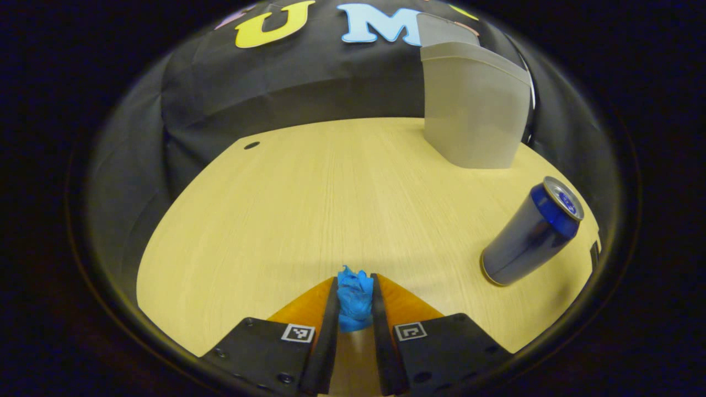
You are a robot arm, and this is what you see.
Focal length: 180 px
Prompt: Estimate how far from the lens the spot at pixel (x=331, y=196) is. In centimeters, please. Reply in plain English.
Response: Maybe 24.9 cm.

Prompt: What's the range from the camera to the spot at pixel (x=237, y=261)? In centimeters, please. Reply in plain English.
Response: Its depth is about 17.1 cm.

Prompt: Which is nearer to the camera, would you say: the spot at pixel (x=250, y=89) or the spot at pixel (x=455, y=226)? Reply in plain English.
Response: The spot at pixel (x=455, y=226) is the nearer one.

